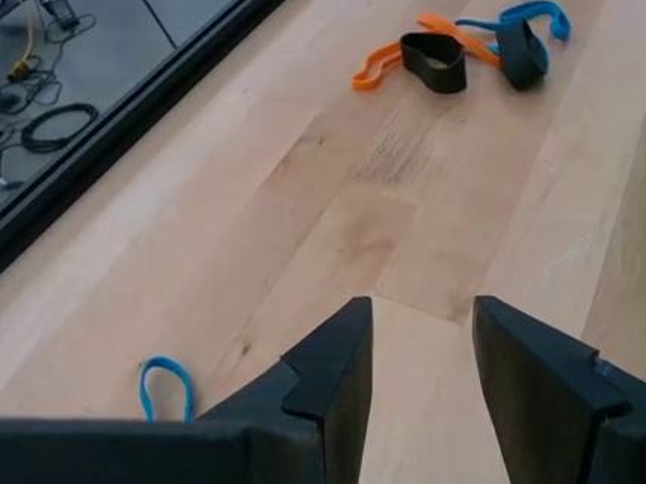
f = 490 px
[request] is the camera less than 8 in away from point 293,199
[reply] nope
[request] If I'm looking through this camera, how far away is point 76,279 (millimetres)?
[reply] about 286 mm
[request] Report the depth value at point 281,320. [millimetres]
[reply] about 235 mm
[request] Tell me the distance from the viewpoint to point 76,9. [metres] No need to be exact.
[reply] about 2.60 m
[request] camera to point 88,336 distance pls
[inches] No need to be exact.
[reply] about 10 in
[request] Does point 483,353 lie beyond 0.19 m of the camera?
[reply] nope
